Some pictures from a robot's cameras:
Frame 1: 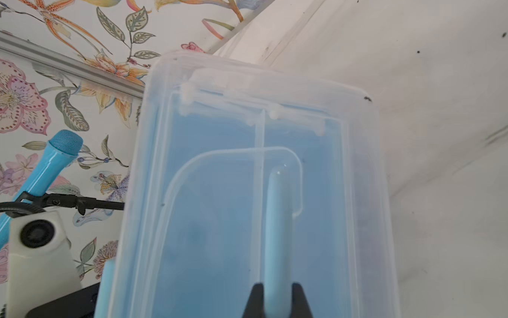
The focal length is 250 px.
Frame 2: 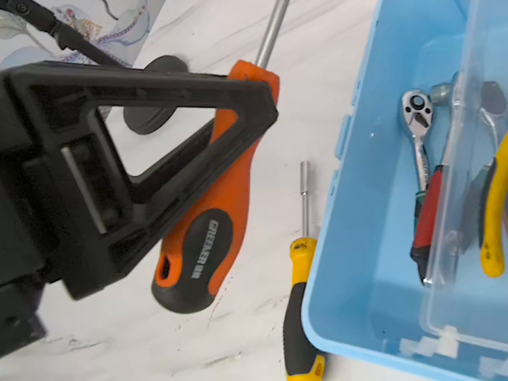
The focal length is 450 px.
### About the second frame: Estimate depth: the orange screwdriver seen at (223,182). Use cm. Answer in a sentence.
Looking through the camera, the orange screwdriver seen at (223,182) is about 18.7 centimetres away.

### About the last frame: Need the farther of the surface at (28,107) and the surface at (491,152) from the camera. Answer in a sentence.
Comparing the surface at (28,107) with the surface at (491,152), the object at greater depth is the surface at (491,152).

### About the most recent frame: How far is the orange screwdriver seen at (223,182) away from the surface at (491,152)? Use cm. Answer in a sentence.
Taking depth into account, the orange screwdriver seen at (223,182) and the surface at (491,152) are 21.8 centimetres apart.

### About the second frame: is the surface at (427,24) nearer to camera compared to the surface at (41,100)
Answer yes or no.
no

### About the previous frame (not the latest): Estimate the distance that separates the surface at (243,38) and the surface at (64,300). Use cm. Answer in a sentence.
A string stretched from the surface at (243,38) to the surface at (64,300) would measure 40.7 centimetres.

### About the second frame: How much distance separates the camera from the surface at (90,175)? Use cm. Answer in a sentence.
Along the camera's viewing axis, the surface at (90,175) is 15.7 centimetres out.

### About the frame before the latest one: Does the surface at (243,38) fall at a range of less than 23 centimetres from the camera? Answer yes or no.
no

